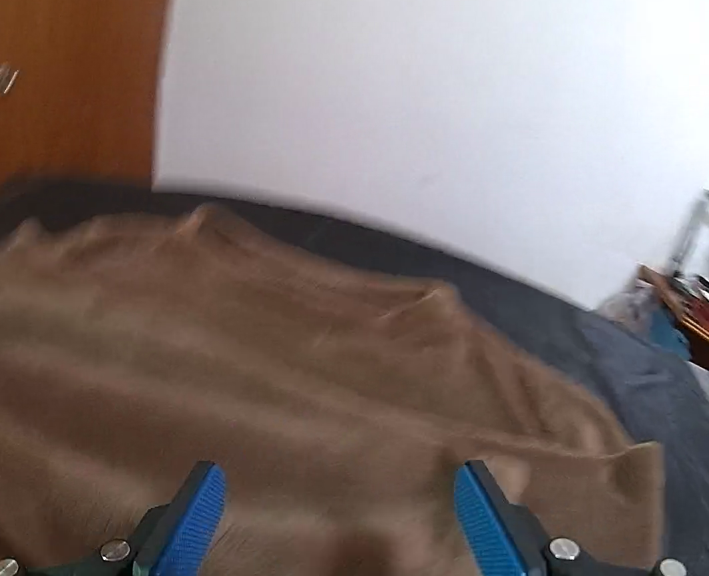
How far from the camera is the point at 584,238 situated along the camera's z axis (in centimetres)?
145.4

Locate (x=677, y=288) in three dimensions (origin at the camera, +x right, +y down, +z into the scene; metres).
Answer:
(1.307, -0.068, 1.280)

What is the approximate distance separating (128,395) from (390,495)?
0.161 meters

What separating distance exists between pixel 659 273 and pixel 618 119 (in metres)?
0.658

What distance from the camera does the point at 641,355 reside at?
1.345 ft

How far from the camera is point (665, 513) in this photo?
0.199 m

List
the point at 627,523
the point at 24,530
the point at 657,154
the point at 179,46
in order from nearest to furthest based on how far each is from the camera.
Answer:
the point at 24,530
the point at 627,523
the point at 657,154
the point at 179,46

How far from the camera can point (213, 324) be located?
0.280 metres

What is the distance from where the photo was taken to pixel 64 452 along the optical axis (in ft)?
0.537

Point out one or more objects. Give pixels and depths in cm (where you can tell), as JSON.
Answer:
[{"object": "brown fleece sweater", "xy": [281, 412], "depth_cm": 22.3}, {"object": "dark bedcover", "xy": [701, 439]}]

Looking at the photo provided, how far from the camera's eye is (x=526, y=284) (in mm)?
493

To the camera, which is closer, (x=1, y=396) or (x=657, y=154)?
(x=1, y=396)

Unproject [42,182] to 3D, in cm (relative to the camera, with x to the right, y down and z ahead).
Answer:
(-59.1, -23.6, 60.4)

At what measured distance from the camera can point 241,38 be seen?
1.492 metres

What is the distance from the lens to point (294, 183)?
67.45 inches

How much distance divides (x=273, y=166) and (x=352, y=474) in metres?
1.673

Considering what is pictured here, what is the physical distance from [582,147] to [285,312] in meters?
1.471

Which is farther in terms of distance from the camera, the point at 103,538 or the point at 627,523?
the point at 627,523
